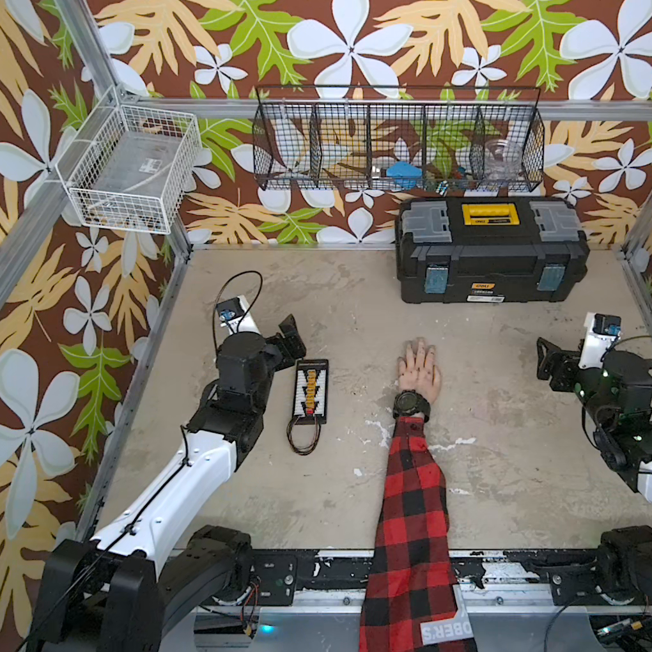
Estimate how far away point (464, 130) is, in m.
0.971
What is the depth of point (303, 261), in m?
1.207
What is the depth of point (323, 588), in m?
0.753
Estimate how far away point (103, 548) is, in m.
0.428
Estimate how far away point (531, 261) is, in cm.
99.7
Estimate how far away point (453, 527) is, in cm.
81.3
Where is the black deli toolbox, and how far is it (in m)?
(449, 250), 0.987 m
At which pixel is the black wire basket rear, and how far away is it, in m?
(353, 137), 1.005 m
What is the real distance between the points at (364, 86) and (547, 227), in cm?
48.5
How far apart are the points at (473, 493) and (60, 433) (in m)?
0.722
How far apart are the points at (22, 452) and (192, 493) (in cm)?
38.9
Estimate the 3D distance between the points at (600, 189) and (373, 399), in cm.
74.3
